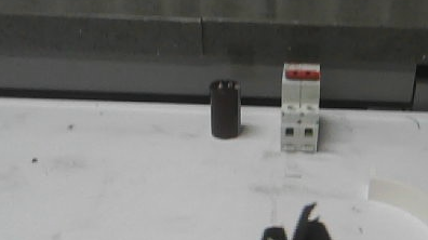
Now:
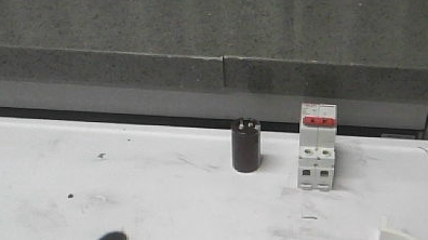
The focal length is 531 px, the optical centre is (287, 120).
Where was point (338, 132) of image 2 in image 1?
[323, 107]
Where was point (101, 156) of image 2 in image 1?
[70, 127]
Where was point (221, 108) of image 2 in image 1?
[199, 81]
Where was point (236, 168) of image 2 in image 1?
[215, 134]
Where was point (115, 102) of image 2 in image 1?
[87, 76]
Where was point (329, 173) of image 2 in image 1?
[313, 132]
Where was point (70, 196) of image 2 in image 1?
[34, 160]
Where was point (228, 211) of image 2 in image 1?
[206, 171]
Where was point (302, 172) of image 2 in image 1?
[285, 132]
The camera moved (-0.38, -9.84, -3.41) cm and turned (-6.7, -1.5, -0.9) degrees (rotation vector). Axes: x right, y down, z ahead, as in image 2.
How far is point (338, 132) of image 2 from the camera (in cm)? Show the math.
In image 1: (323, 107)
Lens distortion: small
Without the rotation = (323, 107) rotated by (6.7, 1.5, 0.9) degrees = (338, 45)
Shift in y = 45 - 132 = -87 px
Pixels from centre = 45 - 120 = -75 px
Depth = (focal length * move down - pixels from centre * move ahead) / shift = (531 * (-9.84) - (-75) * (-3.41)) / (-87) = (-5225.04 - 255.75) / (-87) = -5480.79 / (-87) = 63.0 cm
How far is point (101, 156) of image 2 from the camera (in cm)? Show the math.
In image 1: (70, 127)
Lens distortion: small
Without the rotation = (70, 127) rotated by (6.7, 1.5, 0.9) degrees = (85, 62)
Shift in y = 62 - 156 = -94 px
Pixels from centre = 62 - 120 = -58 px
Depth = (focal length * move down - pixels from centre * move ahead) / shift = (531 * (-9.84) - (-58) * (-3.41)) / (-94) = (-5225.04 - 197.78) / (-94) = -5422.82 / (-94) = 57.7 cm
